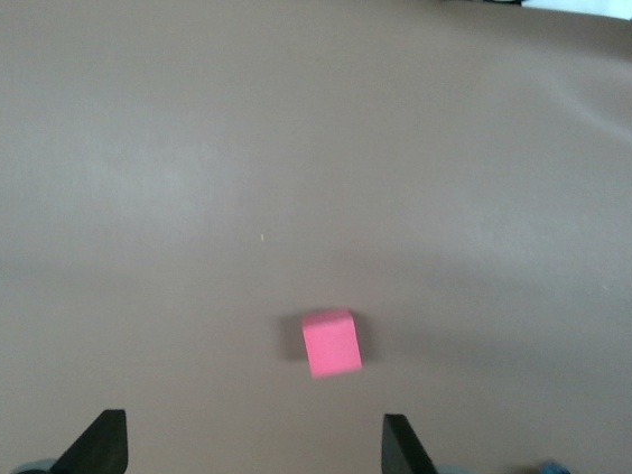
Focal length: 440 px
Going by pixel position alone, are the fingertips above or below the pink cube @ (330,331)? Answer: In the 2D image, the fingertips are below the pink cube @ (330,331).
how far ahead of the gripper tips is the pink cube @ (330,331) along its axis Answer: In the pointing direction, the distance still to close between the jaws and the pink cube @ (330,331) is 33.4 cm.
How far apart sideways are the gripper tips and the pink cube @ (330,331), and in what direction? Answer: The sideways correction needed to align the end effector with the pink cube @ (330,331) is 6.4 cm to the right.
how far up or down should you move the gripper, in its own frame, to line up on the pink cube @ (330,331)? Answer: For the arm to point straight at the pink cube @ (330,331), its up/down shift in the end effector's frame is 3.3 cm down.
